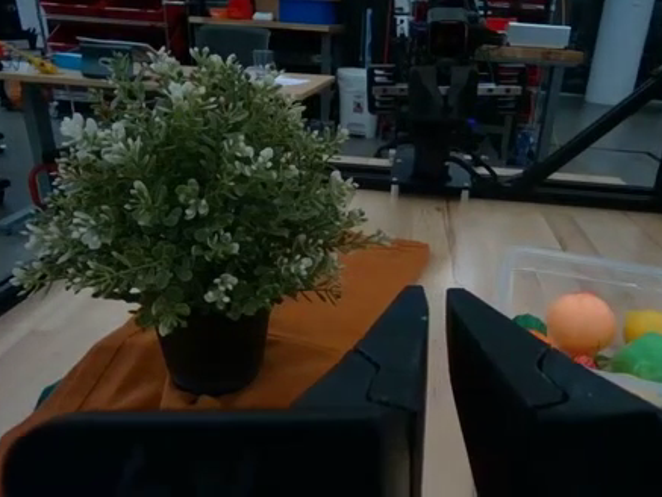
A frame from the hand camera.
Input: How far is the orange cloth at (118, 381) beyond where the jaws currently end, along the gripper axis?
A: 19 centimetres
B: 12 centimetres
Output: A
Input: Is the orange cloth sitting left or right of the fingertips?
A: right
B: left
Output: B
Input: What is the vertical displacement of the orange cloth from the gripper axis in the end effector's frame?
A: up 16 centimetres
B: down 16 centimetres
Output: B
